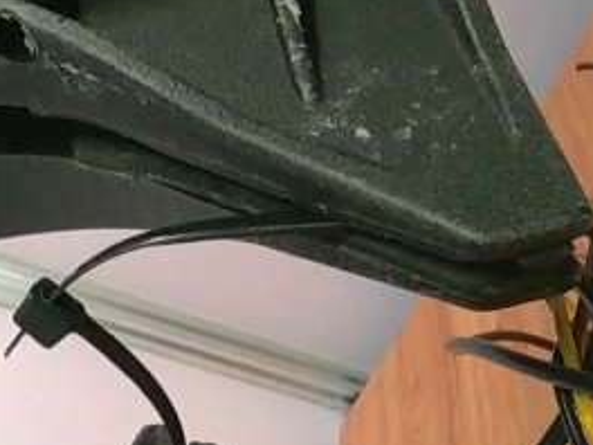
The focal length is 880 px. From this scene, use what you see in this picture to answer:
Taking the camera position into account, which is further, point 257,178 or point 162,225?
point 162,225

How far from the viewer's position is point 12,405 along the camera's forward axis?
741mm

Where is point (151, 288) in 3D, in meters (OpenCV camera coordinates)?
(-0.142, 0.065, 0.851)

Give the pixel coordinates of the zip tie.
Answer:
(41, 315)

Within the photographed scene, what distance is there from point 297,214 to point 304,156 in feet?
0.037

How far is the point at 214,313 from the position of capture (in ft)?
2.819

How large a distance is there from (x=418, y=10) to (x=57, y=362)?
2.404 feet

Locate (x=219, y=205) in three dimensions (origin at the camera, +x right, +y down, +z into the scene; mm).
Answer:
(-11, -2, 129)

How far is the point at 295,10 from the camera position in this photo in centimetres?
12.5

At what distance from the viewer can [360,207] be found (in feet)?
0.347

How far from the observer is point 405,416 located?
2.194 ft

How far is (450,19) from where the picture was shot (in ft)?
0.401

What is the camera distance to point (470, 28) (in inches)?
4.62

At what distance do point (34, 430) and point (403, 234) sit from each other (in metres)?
0.693

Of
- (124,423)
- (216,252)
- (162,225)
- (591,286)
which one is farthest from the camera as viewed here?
(216,252)

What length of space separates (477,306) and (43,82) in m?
0.071

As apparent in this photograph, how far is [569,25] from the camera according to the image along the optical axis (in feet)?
2.200

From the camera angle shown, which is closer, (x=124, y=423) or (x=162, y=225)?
(x=162, y=225)
